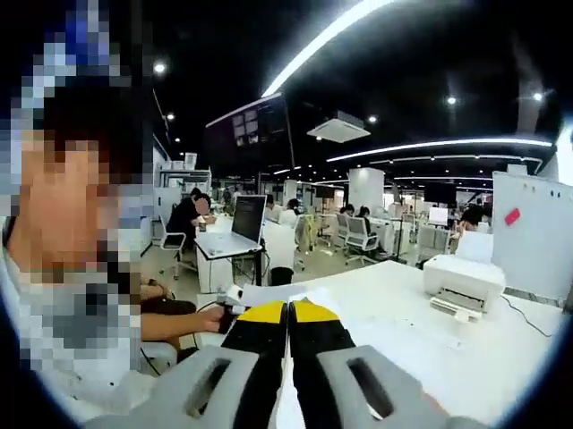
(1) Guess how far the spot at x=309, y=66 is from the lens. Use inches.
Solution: approximately 71.2 inches
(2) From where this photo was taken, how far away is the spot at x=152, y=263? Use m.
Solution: approximately 2.480 meters
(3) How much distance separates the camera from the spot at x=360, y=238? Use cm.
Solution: approximately 303.8 centimeters
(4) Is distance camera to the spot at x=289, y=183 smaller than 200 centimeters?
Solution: no
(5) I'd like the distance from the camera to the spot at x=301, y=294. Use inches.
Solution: approximately 15.9 inches
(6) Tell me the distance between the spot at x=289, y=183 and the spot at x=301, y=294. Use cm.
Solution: approximately 472.7 centimeters
